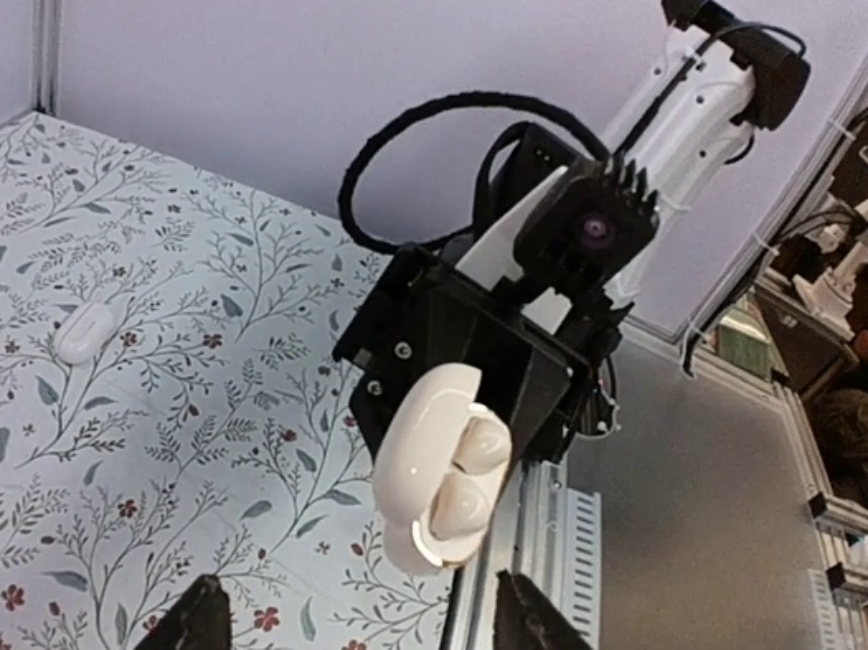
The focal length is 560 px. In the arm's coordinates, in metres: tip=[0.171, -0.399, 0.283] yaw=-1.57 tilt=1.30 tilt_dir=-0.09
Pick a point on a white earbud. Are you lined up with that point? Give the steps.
White earbud: at (459, 512)
Where the gripper would land if lowered vertically: below the image
Offset right in the image: about 0.033 m
Offset up in the image: about 0.034 m
Image right, in the arm's axes = (cos(yaw), sin(yaw)) = (cos(-1.57), sin(-1.57)) = (0.001, -1.000)
Image up, in the arm's axes = (-sin(yaw), cos(yaw)) = (1.000, 0.001)
Move = offset right * image right + offset up * image up = 0.033 * (0.001, -1.000) + 0.034 * (1.000, 0.001) = (0.034, -0.033) m
New position = tip + move = (0.171, -0.399) + (0.034, -0.033) = (0.205, -0.432) m
Length of the move = sqrt(0.034^2 + (-0.033)^2) = 0.047 m
Lined up (within 0.02 m)? 0.047 >= 0.02, so no
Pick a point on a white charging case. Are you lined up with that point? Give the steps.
White charging case: at (89, 324)
Where the gripper would land if lowered vertically: below the image
Offset right in the image: about -0.157 m
Offset up in the image: about 0.284 m
Image right, in the arm's axes = (cos(yaw), sin(yaw)) = (cos(-1.57), sin(-1.57)) = (0.001, -1.000)
Image up, in the arm's axes = (-sin(yaw), cos(yaw)) = (1.000, 0.001)
Move = offset right * image right + offset up * image up = -0.157 * (0.001, -1.000) + 0.284 * (1.000, 0.001) = (0.284, 0.157) m
New position = tip + move = (0.171, -0.399) + (0.284, 0.157) = (0.455, -0.242) m
Length of the move = sqrt(0.284^2 + 0.157^2) = 0.325 m
Lined up (within 0.02 m)? 0.325 >= 0.02, so no
